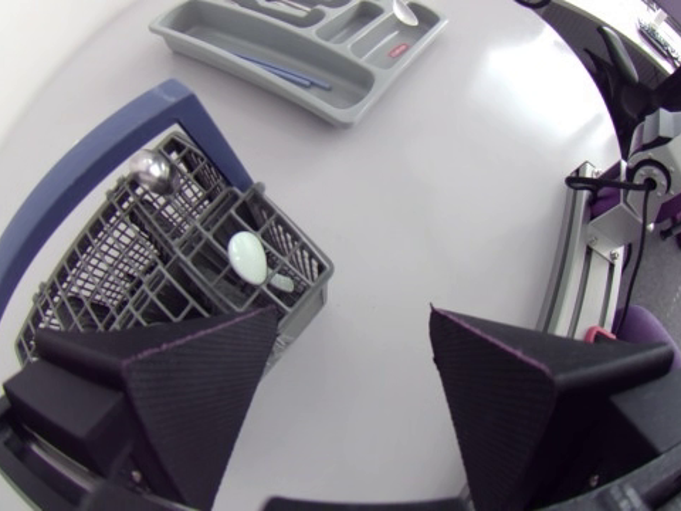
Operator: Distance of point x=344, y=244 from the lens (millimeters)? No need to be exact.
Robot: 297 mm
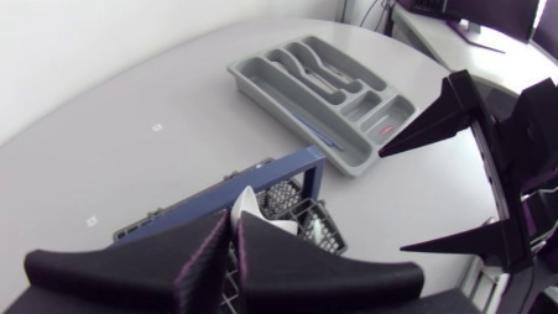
Operator: Distance of point x=129, y=209 from the lens (millimeters)? No need to be exact.
Robot: 411 mm
